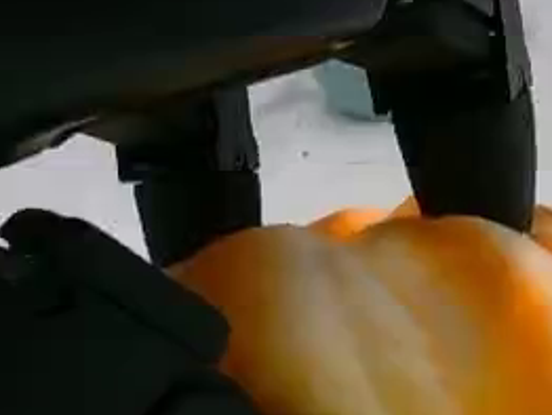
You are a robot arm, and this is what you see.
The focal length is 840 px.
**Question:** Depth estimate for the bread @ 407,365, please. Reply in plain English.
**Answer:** The depth is 11.9 centimetres.

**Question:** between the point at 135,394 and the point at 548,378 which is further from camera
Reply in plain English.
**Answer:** My answer is the point at 548,378.

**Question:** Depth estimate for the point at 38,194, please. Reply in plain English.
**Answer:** It's about 34.3 centimetres away.

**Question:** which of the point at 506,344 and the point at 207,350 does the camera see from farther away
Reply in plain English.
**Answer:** The point at 506,344 is the more distant one.

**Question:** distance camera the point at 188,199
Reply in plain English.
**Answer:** Around 14.7 centimetres.

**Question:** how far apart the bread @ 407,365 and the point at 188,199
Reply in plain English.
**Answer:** 5.0 centimetres or so.

